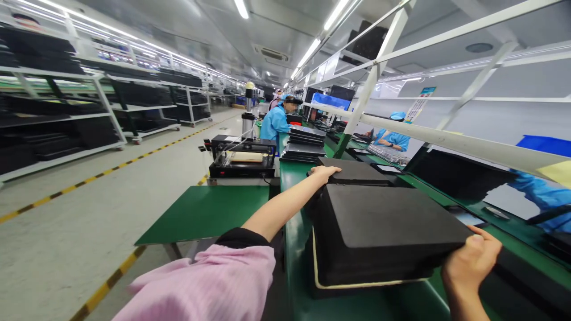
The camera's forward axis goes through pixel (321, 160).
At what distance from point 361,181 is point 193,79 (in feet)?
12.532

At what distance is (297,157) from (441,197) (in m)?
0.991

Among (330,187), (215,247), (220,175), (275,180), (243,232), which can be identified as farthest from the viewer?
(275,180)

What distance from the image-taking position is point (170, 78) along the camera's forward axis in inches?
86.05

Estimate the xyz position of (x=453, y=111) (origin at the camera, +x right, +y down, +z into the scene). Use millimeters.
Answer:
(869, -431, 936)

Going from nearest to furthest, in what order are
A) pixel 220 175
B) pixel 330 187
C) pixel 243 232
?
1. pixel 243 232
2. pixel 330 187
3. pixel 220 175

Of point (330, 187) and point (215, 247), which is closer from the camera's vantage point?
point (215, 247)

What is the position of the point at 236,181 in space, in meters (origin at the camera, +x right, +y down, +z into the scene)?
(-0.583, 0.189, 0.964)

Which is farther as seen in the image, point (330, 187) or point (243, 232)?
point (330, 187)

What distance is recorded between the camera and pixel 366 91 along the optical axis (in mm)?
683

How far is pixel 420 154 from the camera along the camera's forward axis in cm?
119.5

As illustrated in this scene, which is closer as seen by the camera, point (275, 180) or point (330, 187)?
point (330, 187)

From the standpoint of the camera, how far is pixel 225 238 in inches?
7.39

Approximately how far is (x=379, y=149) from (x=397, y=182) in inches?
28.37

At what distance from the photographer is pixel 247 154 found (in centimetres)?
97.4

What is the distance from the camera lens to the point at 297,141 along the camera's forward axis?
101.6 centimetres

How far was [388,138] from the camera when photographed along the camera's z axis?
7.034 feet

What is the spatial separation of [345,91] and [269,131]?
141.1 cm

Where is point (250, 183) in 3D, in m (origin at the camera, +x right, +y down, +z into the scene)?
(-0.504, 0.208, 0.994)

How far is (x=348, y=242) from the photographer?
182 millimetres

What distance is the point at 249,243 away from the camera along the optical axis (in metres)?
0.178

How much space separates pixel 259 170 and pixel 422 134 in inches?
35.89

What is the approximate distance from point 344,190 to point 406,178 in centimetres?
105.1
